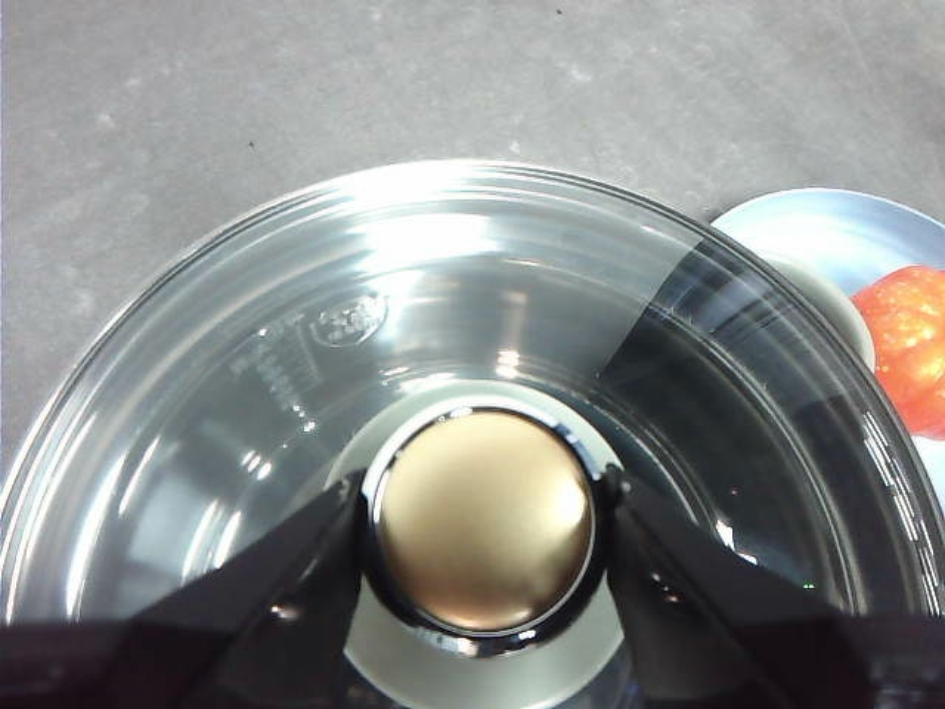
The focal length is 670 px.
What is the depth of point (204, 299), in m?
0.181
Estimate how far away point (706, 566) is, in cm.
9.1
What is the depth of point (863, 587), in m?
0.170
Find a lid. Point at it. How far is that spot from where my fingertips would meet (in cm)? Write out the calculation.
Where the fingertips would meet: pixel (483, 491), depth ≈ 13.3 cm
Lid: pixel (386, 294), depth ≈ 19.7 cm
Forward = object depth - fingertip depth = 19.7 - 13.3 = 6.4 cm
Right of the fingertips ≈ -2.9 cm
Down from the fingertips ≈ -4.5 cm
Distance = √(forward² + right² + down²) = √(6.4² + (-2.9)² + (-4.5)²) = 8.3 cm
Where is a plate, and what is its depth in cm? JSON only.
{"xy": [851, 237], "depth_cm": 37.4}
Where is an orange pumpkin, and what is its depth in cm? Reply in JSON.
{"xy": [904, 306], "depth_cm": 30.0}
